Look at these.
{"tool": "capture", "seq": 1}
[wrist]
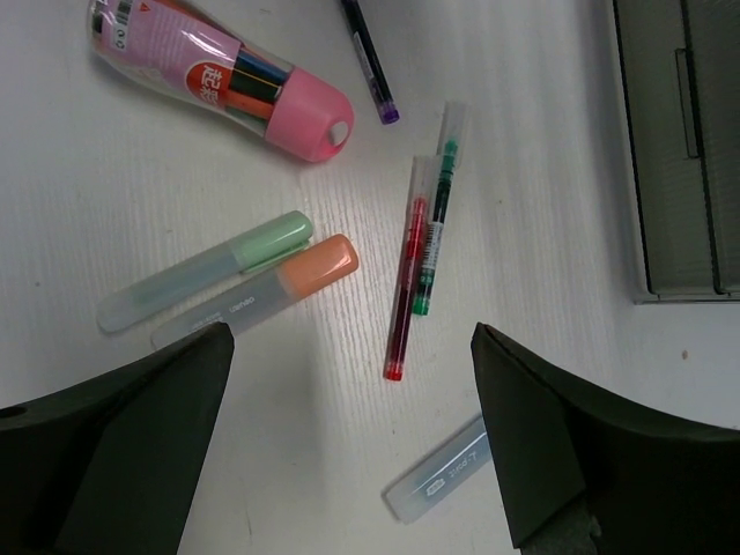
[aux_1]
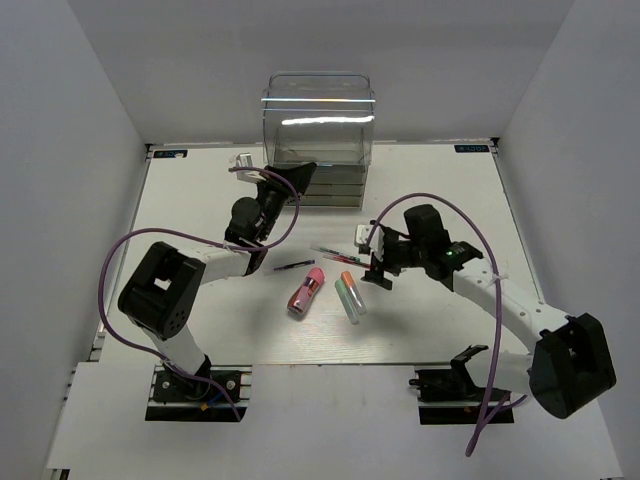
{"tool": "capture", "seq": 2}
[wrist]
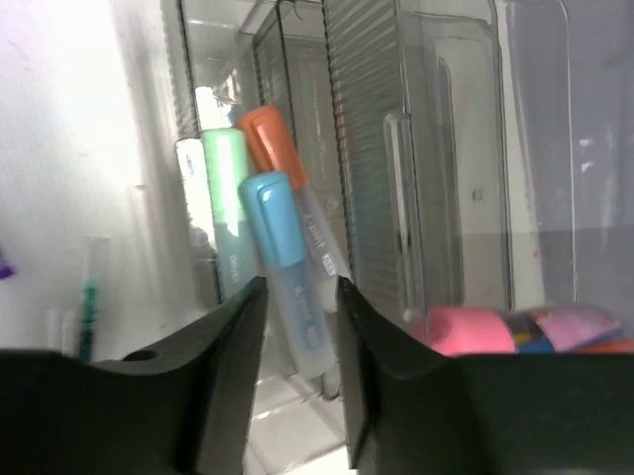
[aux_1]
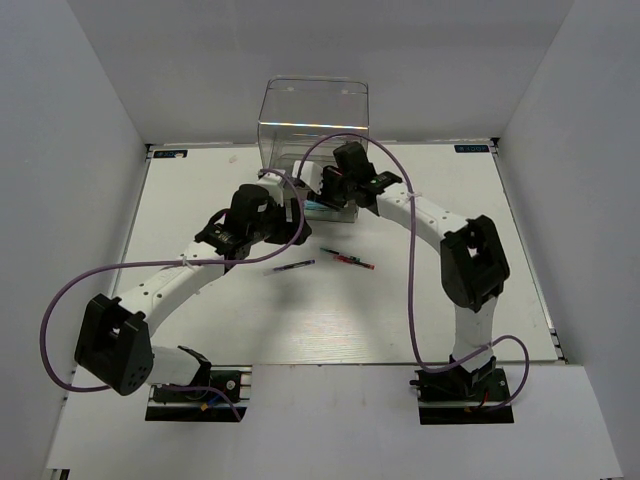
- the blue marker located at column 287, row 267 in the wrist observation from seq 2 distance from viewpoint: 20 centimetres
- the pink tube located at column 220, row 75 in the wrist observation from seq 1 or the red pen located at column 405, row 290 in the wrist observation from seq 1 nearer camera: the pink tube
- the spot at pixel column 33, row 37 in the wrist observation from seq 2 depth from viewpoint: 21 centimetres
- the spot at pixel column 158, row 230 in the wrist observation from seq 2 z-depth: 25 centimetres
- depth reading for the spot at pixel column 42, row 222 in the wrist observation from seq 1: 23 centimetres
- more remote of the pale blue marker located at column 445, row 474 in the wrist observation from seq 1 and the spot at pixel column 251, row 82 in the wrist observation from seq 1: the pale blue marker located at column 445, row 474 in the wrist observation from seq 1
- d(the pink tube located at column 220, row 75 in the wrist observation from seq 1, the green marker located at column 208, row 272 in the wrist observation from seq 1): 10 centimetres
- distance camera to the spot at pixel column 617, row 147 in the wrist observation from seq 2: 29 centimetres
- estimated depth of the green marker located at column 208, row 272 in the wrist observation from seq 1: 24 centimetres
